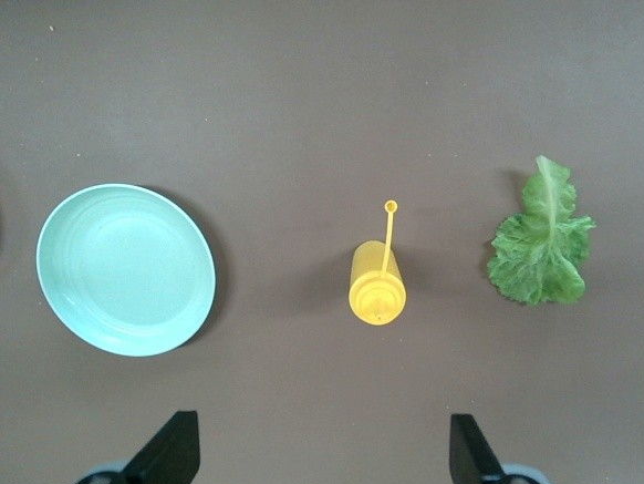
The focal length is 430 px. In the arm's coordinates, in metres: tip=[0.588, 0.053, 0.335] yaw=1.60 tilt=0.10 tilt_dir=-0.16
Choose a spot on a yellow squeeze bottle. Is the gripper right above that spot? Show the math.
Yellow squeeze bottle: pixel (377, 290)
Where the gripper would land: (347, 270)
Offset right in the picture ≈ 0.027 m
Offset up in the picture ≈ 0.002 m
Picture right, in the arm's axes = (cos(yaw), sin(yaw)) = (cos(1.60), sin(1.60)) = (-0.029, 1.000)
Picture up, in the arm's axes = (-sin(yaw), cos(yaw)) = (-1.000, -0.029)
Move = offset right · picture right + offset up · picture up = 0.027 · (-0.029, 1.000) + 0.002 · (-1.000, -0.029) = (-0.003, 0.027) m
New position = tip + move = (0.588, 0.053) + (-0.003, 0.027) = (0.585, 0.080) m
Distance to move = √((-0.003)² + 0.027²) = 0.027 m
Lined up (within 0.02 m)? 0.027 ≥ 0.02, so no
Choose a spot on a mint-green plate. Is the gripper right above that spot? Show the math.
Mint-green plate: pixel (126, 263)
Where the gripper would land: (347, 270)
Offset right in the picture ≈ -0.256 m
Offset up in the picture ≈ -0.002 m
Picture right, in the arm's axes = (cos(yaw), sin(yaw)) = (cos(1.60), sin(1.60)) = (-0.029, 1.000)
Picture up, in the arm's axes = (-sin(yaw), cos(yaw)) = (-1.000, -0.029)
Move = offset right · picture right + offset up · picture up = -0.256 · (-0.029, 1.000) + (-0.002) · (-1.000, -0.029) = (0.009, -0.256) m
New position = tip + move = (0.588, 0.053) + (0.009, -0.256) = (0.597, -0.203) m
Distance to move = √(0.009² + (-0.256)²) = 0.256 m
Lined up (within 0.02 m)? 0.256 ≥ 0.02, so no
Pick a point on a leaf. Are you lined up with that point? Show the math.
Leaf: pixel (542, 248)
Where the gripper would land: (347, 270)
Offset right in the picture ≈ 0.212 m
Offset up in the picture ≈ 0.011 m
Picture right, in the arm's axes = (cos(yaw), sin(yaw)) = (cos(1.60), sin(1.60)) = (-0.029, 1.000)
Picture up, in the arm's axes = (-sin(yaw), cos(yaw)) = (-1.000, -0.029)
Move = offset right · picture right + offset up · picture up = 0.212 · (-0.029, 1.000) + 0.011 · (-1.000, -0.029) = (-0.017, 0.212) m
New position = tip + move = (0.588, 0.053) + (-0.017, 0.212) = (0.571, 0.265) m
Distance to move = √((-0.017)² + 0.212²) = 0.213 m
Lined up (within 0.02 m)? 0.213 ≥ 0.02, so no
